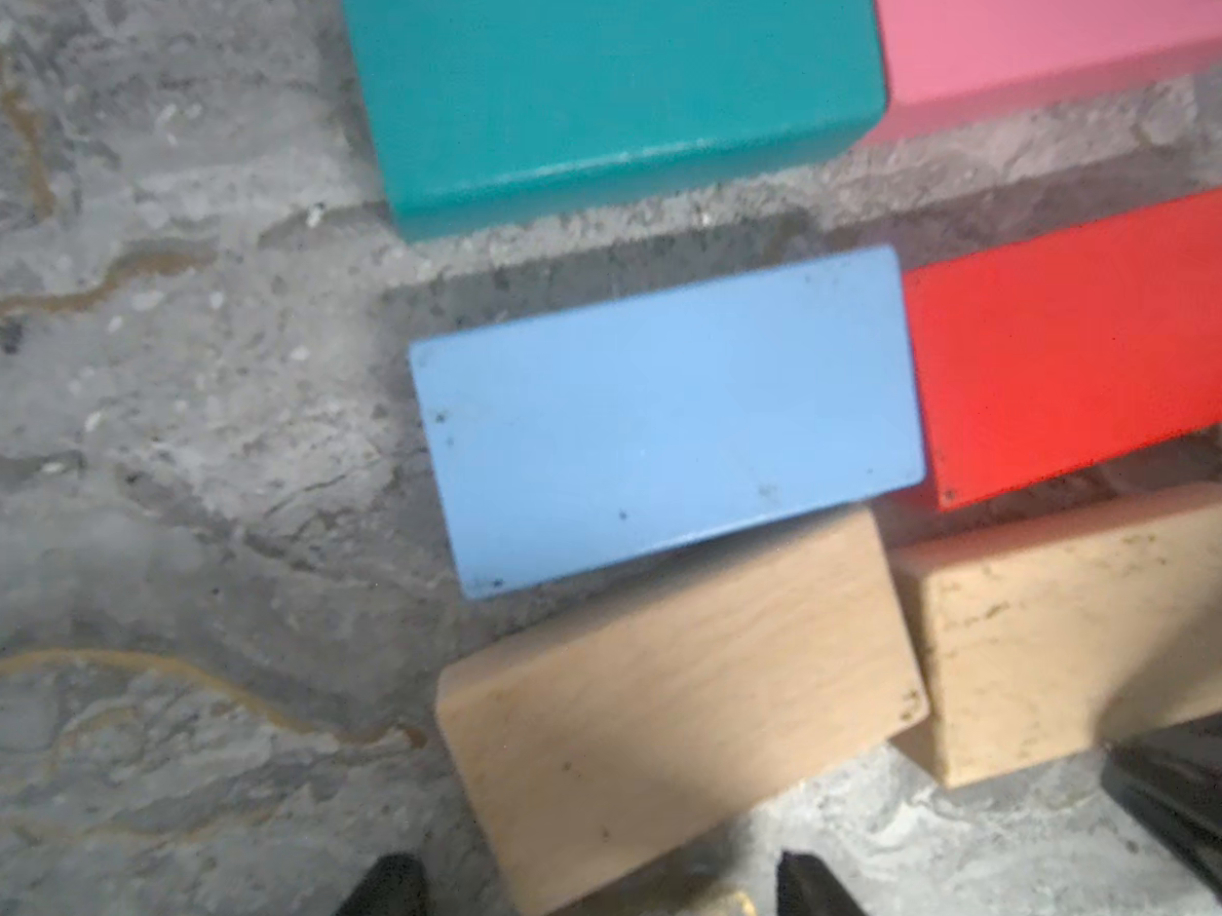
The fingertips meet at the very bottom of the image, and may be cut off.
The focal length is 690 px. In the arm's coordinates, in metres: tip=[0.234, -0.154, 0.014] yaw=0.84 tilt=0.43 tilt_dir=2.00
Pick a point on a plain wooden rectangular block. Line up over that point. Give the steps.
Plain wooden rectangular block: pixel (649, 713)
Going straight down, the gripper lands at: (596, 868)
Offset right in the picture ≈ 0.004 m
Offset up in the picture ≈ 0.027 m
Picture right, in the arm's axes = (cos(yaw), sin(yaw)) = (cos(0.84), sin(0.84)) = (0.667, 0.745)
Picture up, in the arm's axes = (-sin(yaw), cos(yaw)) = (-0.745, 0.667)
Move = offset right × picture right + offset up × picture up = 0.004 × (0.667, 0.745) + 0.027 × (-0.745, 0.667) = (-0.017, 0.021) m
Goal = tip + move = (0.234, -0.154) + (-0.017, 0.021) = (0.217, -0.133) m
Length of the move = √((-0.017)² + 0.021²) = 0.027 m
Lined up to begin with (within 0.02 m)? 0.027 ≥ 0.02, so no
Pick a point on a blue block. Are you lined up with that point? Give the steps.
Blue block: pixel (635, 426)
Going straight down, the gripper lands at: (596, 868)
Offset right in the picture ≈ 0.002 m
Offset up in the picture ≈ 0.061 m
Picture right, in the arm's axes = (cos(yaw), sin(yaw)) = (cos(0.84), sin(0.84)) = (0.667, 0.745)
Picture up, in the arm's axes = (-sin(yaw), cos(yaw)) = (-0.745, 0.667)
Move = offset right × picture right + offset up × picture up = 0.002 × (0.667, 0.745) + 0.061 × (-0.745, 0.667) = (-0.044, 0.042) m
Goal = tip + move = (0.234, -0.154) + (-0.044, 0.042) = (0.190, -0.112) m
Length of the move = √((-0.044)² + 0.042²) = 0.061 m
Lined up (within 0.02 m)? 0.061 ≥ 0.02, so no
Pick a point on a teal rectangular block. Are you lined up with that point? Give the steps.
Teal rectangular block: pixel (580, 67)
Going straight down, the gripper lands at: (596, 868)
Offset right in the picture ≈ -0.005 m
Offset up in the picture ≈ 0.098 m
Picture right, in the arm's axes = (cos(yaw), sin(yaw)) = (cos(0.84), sin(0.84)) = (0.667, 0.745)
Picture up, in the arm's axes = (-sin(yaw), cos(yaw)) = (-0.745, 0.667)
Move = offset right × picture right + offset up × picture up = -0.005 × (0.667, 0.745) + 0.098 × (-0.745, 0.667) = (-0.076, 0.062) m
Goal = tip + move = (0.234, -0.154) + (-0.076, 0.062) = (0.158, -0.092) m
Length of the move = √((-0.076)² + 0.062²) = 0.098 m
Lined up (within 0.02 m)? 0.098 ≥ 0.02, so no
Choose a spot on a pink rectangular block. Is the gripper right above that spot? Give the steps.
Pink rectangular block: pixel (1025, 15)
Going straight down, the gripper lands at: (596, 868)
Offset right in the picture ≈ 0.050 m
Offset up in the picture ≈ 0.107 m
Picture right, in the arm's axes = (cos(yaw), sin(yaw)) = (cos(0.84), sin(0.84)) = (0.667, 0.745)
Picture up, in the arm's axes = (-sin(yaw), cos(yaw)) = (-0.745, 0.667)
Move = offset right × picture right + offset up × picture up = 0.050 × (0.667, 0.745) + 0.107 × (-0.745, 0.667) = (-0.046, 0.109) m
Goal = tip + move = (0.234, -0.154) + (-0.046, 0.109) = (0.188, -0.045) m
Length of the move = √((-0.046)² + 0.109²) = 0.118 m
Lined up (within 0.02 m)? 0.118 ≥ 0.02, so no
